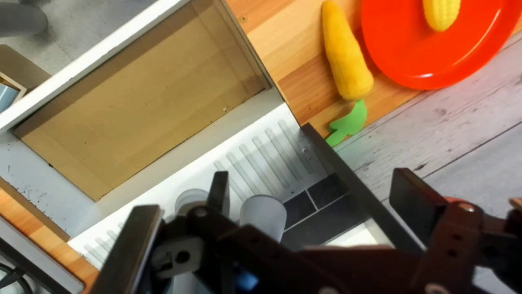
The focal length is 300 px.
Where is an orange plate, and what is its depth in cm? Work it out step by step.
Position in the image: (426, 58)
Edges: (366, 44), (502, 44)
Span in pixels = 502 - 366 = 136 px
Real span ≈ 14.6 cm
Distance from the camera = focal length * real span / span in pixels = 300 * 14.6 / 136 = 32.2 cm
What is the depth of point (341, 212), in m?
0.322
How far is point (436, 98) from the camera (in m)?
0.335
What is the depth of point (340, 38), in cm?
30.3
